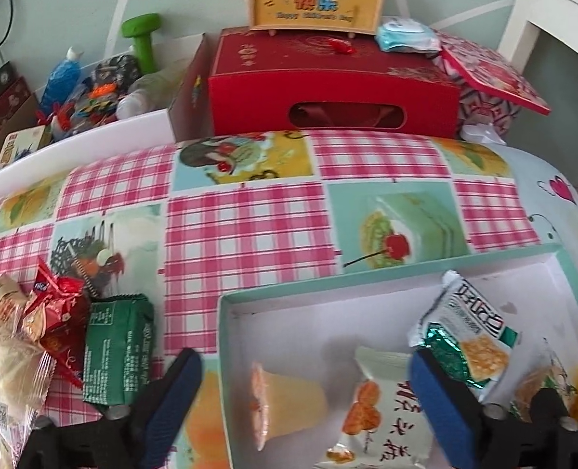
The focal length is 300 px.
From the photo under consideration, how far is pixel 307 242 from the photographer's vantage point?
217 millimetres

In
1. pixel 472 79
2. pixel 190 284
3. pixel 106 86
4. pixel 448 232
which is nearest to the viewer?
pixel 190 284

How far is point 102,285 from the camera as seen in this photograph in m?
0.197

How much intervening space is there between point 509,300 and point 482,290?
29mm

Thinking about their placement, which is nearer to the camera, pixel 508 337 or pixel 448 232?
pixel 508 337

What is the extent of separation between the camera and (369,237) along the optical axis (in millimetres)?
221

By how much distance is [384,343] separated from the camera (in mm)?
175

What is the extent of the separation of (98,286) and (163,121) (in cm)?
17.7

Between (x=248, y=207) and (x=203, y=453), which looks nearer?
(x=203, y=453)

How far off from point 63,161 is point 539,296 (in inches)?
20.10

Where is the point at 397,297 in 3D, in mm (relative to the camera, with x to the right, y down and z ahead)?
(75, 42, 192)

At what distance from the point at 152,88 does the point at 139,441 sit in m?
0.418

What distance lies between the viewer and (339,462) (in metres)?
0.120

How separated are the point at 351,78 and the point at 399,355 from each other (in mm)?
312

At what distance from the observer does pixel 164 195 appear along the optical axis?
232 mm

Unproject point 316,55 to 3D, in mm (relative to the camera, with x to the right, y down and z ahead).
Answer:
(33, -246, 348)

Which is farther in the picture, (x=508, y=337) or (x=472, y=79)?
(x=472, y=79)

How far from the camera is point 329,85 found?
12.83 inches

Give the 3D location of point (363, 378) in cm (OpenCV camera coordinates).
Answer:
(4.2, 8.0, 14.8)

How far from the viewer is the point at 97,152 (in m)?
0.273

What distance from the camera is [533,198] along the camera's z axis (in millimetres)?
256

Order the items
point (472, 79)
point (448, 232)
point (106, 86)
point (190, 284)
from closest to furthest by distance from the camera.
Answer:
point (190, 284) < point (448, 232) < point (472, 79) < point (106, 86)

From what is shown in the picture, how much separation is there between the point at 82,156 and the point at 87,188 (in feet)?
0.227
